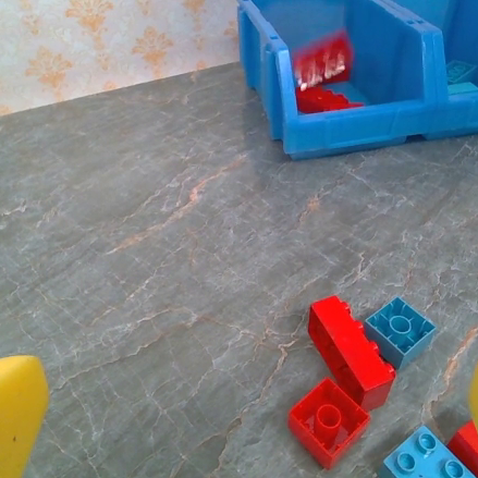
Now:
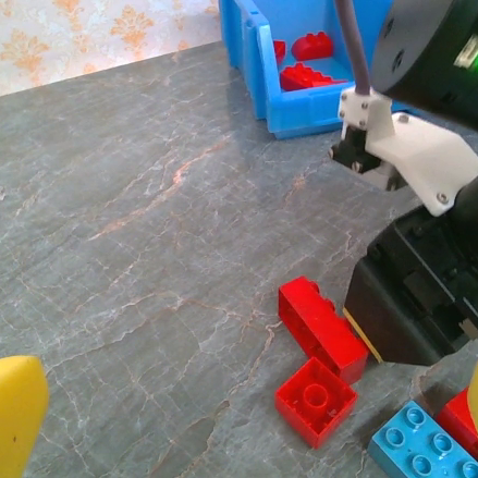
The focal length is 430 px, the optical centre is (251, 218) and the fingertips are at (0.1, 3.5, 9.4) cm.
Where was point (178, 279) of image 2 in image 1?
[192, 295]
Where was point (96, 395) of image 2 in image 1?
[110, 408]
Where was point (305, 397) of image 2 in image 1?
[318, 417]
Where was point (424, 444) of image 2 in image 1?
[435, 470]
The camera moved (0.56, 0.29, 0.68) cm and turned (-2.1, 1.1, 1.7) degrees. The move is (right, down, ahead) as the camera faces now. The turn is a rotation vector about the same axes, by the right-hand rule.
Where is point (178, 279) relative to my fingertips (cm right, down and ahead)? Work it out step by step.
Match in image 1: (192, 295)
Lens distortion: small
With the camera's turn undone = (192, 295) rotated by (2.1, -1.1, -1.7) degrees = (186, 281)
Parallax in x = 186 - 178 = 8 px, too small to triangulate
Depth ~ 31.4 cm
Right of the camera = (x - centre x) * depth / focal length = (178 - 251) * 31.4 / 430 = -5.3 cm
Down from the camera = (y - centre y) * depth / focal length = (279 - 218) * 31.4 / 430 = 4.5 cm
From the fingertips = (right, down, depth) - fingertips = (-5.3, 4.5, 31.4) - (0.1, 3.5, 9.4) = (-5.4, 1.0, 22.0) cm
Between the fingers? no
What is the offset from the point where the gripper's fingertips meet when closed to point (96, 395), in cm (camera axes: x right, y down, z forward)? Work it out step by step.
Match in image 1: (110, 408)
Lens distortion: small
With the camera's turn undone = (110, 408) rotated by (2.1, -1.1, -1.7) degrees = (109, 395)
Parallax in x = 109 - 96 = 13 px
Pixels from centre = 109 - 251 = -142 px
Depth = (focal length * move right - pixels from centre * move ahead) / parallax = (430 * 0.56 - (-142) * 0.68) / 13 = (240.8 - (-96.56)) / 13 = 337.36 / 13 = 26.0 cm
Right of the camera ~ -9.5 cm
Down from the camera ~ 10.8 cm
From the fingertips = (right, down, depth) - fingertips = (-9.5, 10.8, 26.0) - (0.1, 3.5, 9.4) = (-9.6, 7.3, 16.6) cm
Between the fingers? no
